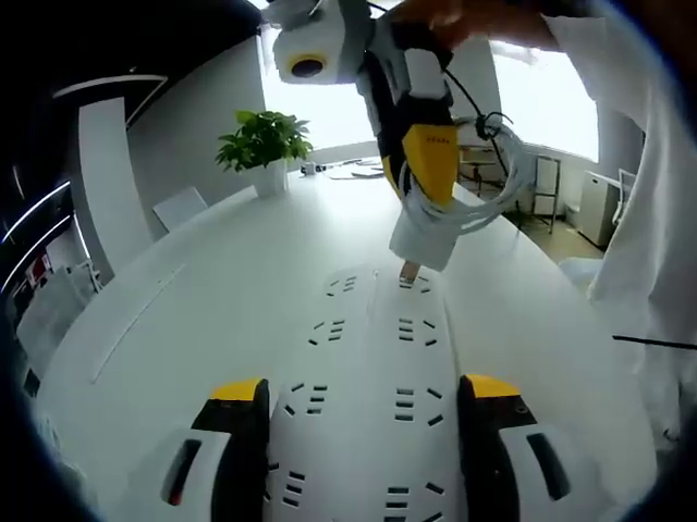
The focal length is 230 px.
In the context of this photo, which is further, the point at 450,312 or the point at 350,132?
the point at 350,132

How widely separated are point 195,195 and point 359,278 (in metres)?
1.641

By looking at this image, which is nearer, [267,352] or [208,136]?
[267,352]

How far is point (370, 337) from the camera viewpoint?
0.126 metres

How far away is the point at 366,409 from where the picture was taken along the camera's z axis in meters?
0.088

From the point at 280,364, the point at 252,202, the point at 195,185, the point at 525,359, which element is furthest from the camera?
the point at 195,185

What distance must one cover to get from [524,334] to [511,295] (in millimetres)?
46

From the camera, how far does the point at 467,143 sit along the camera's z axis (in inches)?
71.73

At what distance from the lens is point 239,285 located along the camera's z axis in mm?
258

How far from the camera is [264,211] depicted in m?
0.578

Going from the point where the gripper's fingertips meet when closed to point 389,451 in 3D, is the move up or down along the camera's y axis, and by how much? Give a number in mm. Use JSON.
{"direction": "down", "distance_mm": 20}

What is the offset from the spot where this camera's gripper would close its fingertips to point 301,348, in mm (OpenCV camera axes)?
(-32, -5, 8)

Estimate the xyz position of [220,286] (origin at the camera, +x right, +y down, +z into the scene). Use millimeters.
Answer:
(-183, 16, 266)

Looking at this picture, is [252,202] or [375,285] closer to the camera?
[375,285]

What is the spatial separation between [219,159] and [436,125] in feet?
3.086

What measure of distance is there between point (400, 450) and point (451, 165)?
0.139 meters

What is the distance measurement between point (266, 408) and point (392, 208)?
380mm

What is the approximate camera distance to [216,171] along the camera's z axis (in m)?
2.078

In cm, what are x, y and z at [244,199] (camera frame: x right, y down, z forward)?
(-50.9, -33.6, 89.8)

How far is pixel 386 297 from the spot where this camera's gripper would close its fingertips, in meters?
0.049

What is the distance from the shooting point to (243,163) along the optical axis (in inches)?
28.55

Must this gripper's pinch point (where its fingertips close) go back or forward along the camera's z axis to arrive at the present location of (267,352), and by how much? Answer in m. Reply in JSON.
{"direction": "forward", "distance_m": 0.039}

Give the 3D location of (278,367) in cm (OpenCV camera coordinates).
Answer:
(-5.8, 6.7, 15.1)

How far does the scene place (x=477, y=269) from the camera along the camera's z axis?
0.210m

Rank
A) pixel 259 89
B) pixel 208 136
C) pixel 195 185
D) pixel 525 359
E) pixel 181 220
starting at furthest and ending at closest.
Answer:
pixel 195 185 > pixel 208 136 > pixel 259 89 > pixel 181 220 > pixel 525 359

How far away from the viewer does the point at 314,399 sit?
9.9 centimetres

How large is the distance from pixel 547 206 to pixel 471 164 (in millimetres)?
1177
